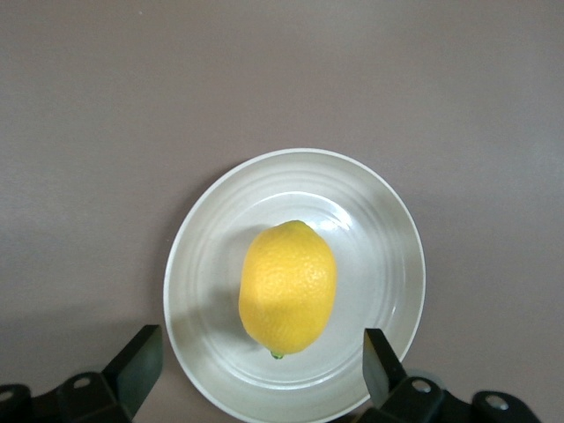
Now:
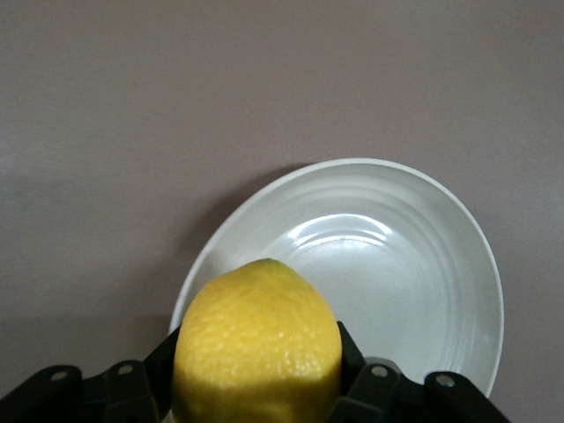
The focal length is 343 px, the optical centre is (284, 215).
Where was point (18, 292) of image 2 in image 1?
[74, 278]
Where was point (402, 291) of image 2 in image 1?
[355, 247]
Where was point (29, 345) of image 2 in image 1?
[87, 315]
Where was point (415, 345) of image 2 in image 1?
[371, 287]
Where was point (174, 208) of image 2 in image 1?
[175, 206]
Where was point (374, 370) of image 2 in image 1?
on the gripper
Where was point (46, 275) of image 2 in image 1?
[92, 265]
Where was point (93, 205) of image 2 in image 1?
[118, 212]
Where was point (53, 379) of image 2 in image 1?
on the gripper
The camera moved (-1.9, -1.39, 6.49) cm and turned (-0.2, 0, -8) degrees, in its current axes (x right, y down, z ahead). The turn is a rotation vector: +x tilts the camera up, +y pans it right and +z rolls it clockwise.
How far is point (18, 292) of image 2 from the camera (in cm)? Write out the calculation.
Same point in image 1: (74, 278)
Lens distortion: small
With the camera's turn undone = (74, 278) rotated by (0.2, 0, 8) degrees = (67, 247)
Shift in x = 67 - 18 = 49 px
Pixels from centre = 67 - 284 = -217 px
Depth = (focal length * move right - pixels from centre * move ahead) / shift = (343 * (-1.9) - (-217) * 6.49) / 49 = (-651.7 - (-1408.33)) / 49 = 756.63 / 49 = 15.4 cm
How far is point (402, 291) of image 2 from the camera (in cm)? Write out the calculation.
Same point in image 1: (355, 247)
Lens distortion: small
With the camera's turn undone = (355, 247) rotated by (0.2, 0, 8) degrees = (350, 255)
Shift in x = 350 - 402 = -52 px
Pixels from centre = 350 - 284 = 66 px
Depth = (focal length * move right - pixels from centre * move ahead) / shift = (343 * (-1.9) - 66 * 6.49) / (-52) = (-651.7 - 428.34) / (-52) = -1080.04 / (-52) = 20.8 cm
